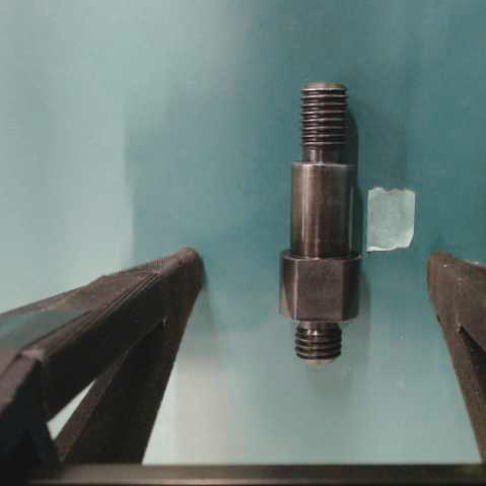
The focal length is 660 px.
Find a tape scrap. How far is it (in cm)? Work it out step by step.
Location: (391, 217)
Endpoints: (389, 250), (392, 189)
Span in the image = √((392 - 389)² + (250 - 189)²) = 61 px
Actual span ≈ 1.6 cm
Depth = focal length × actual span / span in the image = 660 × 1.6 / 61 = 17.3 cm
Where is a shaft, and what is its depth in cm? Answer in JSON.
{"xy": [322, 264], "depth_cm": 15.1}
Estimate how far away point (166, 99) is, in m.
0.16
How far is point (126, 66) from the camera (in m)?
0.16
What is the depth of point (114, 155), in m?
0.16
